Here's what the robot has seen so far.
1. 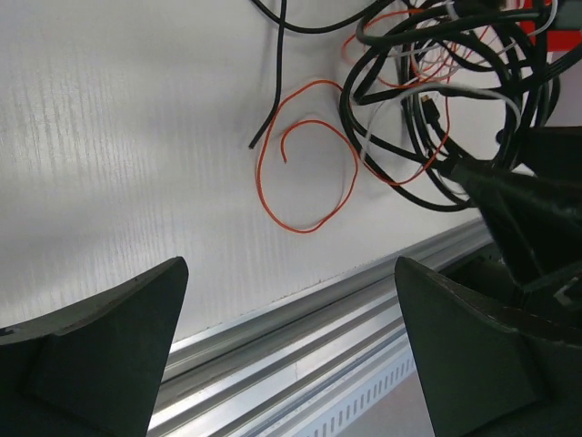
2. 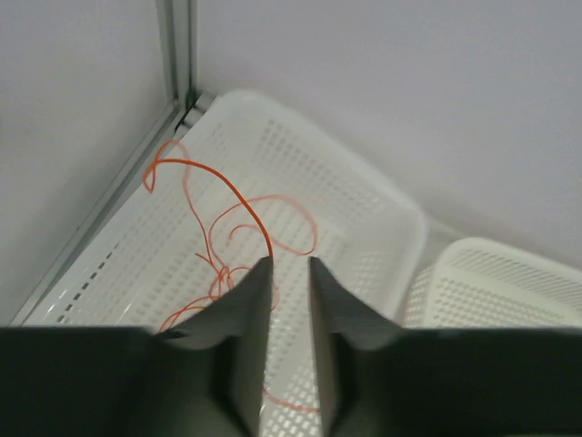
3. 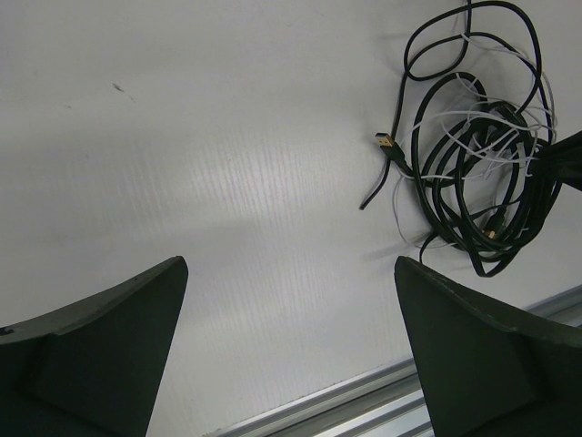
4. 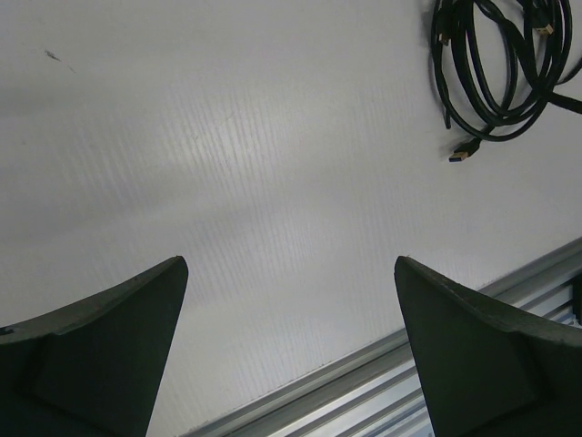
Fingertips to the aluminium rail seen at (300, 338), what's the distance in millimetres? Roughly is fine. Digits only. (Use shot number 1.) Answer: 159
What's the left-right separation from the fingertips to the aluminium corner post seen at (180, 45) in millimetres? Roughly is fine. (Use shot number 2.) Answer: 128 left
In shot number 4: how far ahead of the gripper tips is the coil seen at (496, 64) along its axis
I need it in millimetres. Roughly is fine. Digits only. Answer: 235
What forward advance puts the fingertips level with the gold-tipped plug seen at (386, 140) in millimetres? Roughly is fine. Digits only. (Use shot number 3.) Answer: 157
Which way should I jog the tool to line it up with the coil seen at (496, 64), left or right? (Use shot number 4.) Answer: right
